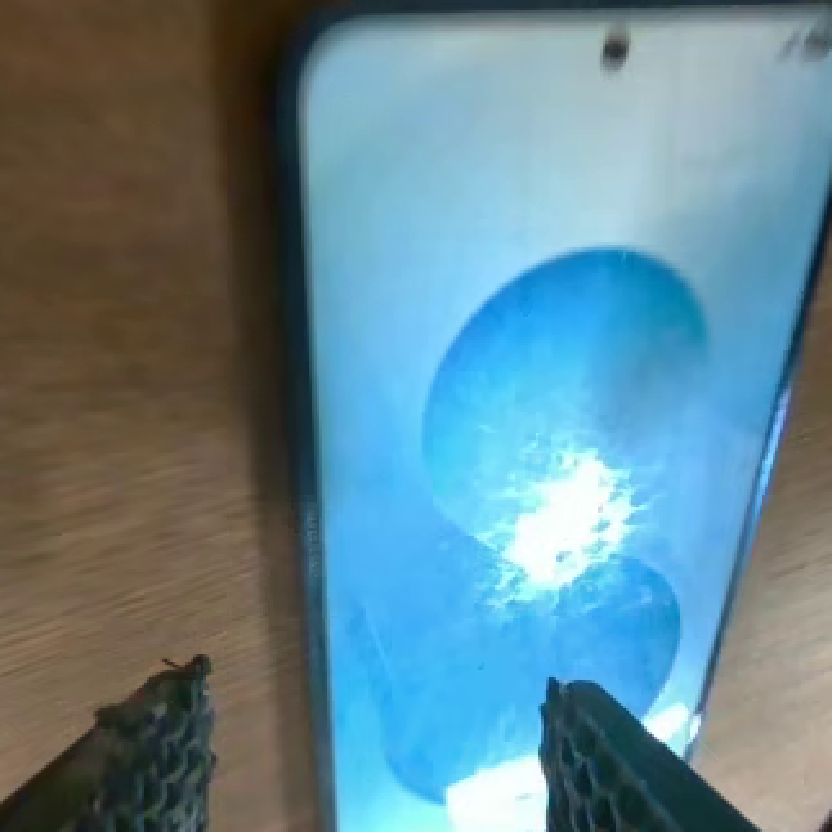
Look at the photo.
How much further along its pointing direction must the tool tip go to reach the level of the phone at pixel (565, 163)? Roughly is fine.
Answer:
0.03m in the pointing direction.
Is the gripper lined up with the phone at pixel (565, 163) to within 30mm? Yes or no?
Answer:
no
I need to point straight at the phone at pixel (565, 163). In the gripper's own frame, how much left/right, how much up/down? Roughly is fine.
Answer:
Move the gripper 0.02m to the right and 0.06m up.
